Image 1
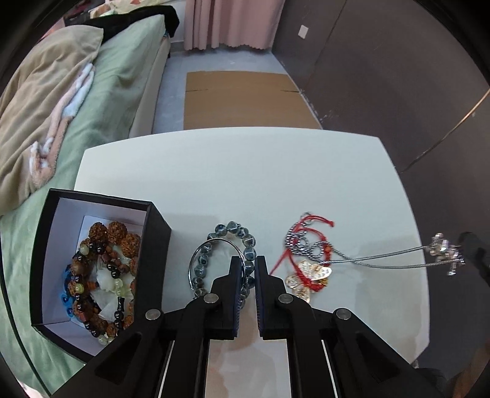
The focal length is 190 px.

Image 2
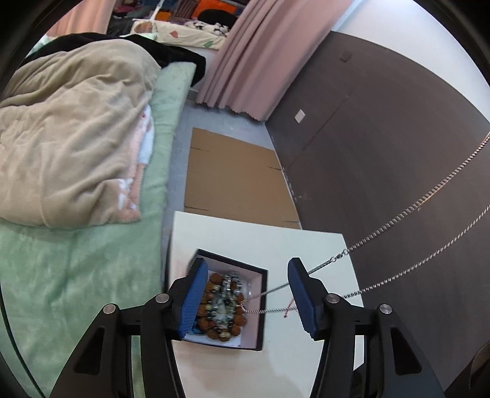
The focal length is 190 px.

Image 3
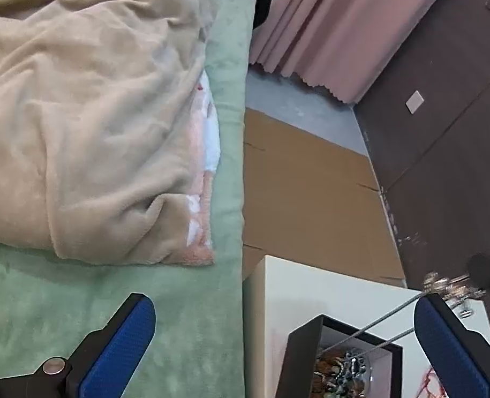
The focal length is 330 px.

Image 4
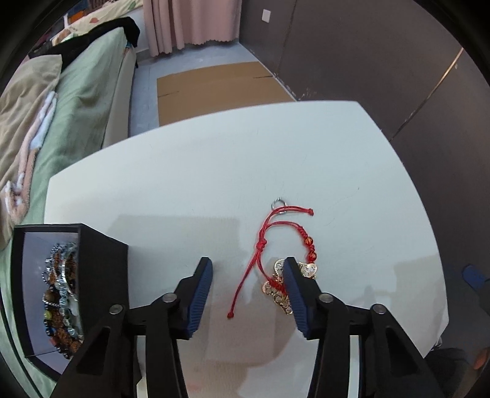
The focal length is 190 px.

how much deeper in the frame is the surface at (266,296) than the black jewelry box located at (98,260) Roughly 4.2 centimeters.
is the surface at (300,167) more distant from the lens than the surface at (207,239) Yes.
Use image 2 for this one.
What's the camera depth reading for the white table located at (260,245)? Roughly 35.4 centimeters.
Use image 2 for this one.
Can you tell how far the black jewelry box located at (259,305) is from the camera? Roughly 23.3 centimeters.
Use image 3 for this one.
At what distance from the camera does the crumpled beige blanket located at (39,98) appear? Roughly 28.0 centimeters.
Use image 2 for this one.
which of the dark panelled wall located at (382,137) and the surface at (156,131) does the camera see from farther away The dark panelled wall located at (382,137).
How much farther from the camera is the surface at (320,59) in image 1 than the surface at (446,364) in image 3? 62.2 centimeters.
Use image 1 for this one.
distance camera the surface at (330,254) Roughly 16.8 centimeters.
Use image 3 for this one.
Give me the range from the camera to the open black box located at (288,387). Roughly 25.1 centimeters.
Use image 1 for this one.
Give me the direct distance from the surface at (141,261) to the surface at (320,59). Roughly 113.7 centimeters.
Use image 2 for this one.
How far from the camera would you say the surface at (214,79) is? Roughly 118.9 centimeters.
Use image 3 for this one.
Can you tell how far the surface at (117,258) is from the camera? Roughly 27.7 centimeters.
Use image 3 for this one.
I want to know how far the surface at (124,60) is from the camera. Roughly 36.5 centimeters.
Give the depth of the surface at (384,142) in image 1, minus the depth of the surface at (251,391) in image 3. 24.3 centimeters.
